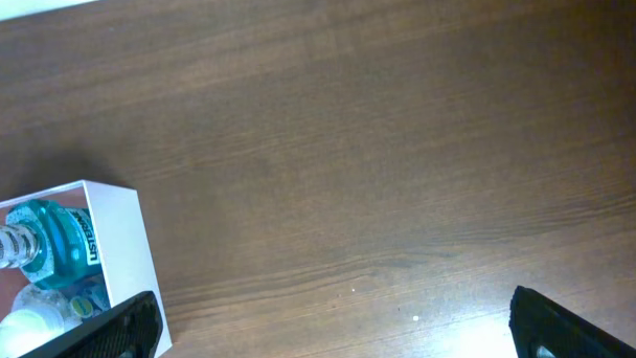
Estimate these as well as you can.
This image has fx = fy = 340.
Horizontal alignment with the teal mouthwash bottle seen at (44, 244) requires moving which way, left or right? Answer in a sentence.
Relative to my fingers, the teal mouthwash bottle seen at (44, 244) is on my left.
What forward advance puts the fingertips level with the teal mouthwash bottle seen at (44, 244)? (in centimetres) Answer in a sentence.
The forward offset of the teal mouthwash bottle seen at (44, 244) from the gripper's fingertips along the approach axis is 15.9 centimetres.
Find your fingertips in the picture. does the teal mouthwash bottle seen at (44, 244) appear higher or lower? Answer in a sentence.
In the picture, the teal mouthwash bottle seen at (44, 244) appears higher than the fingertips.
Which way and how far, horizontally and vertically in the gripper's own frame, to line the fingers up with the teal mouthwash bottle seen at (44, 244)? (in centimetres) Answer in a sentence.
Move the gripper 23.1 centimetres to the left and 8.8 centimetres down.
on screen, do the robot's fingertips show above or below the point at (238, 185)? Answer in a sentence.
In the photo, the robot's fingertips are below the point at (238, 185).
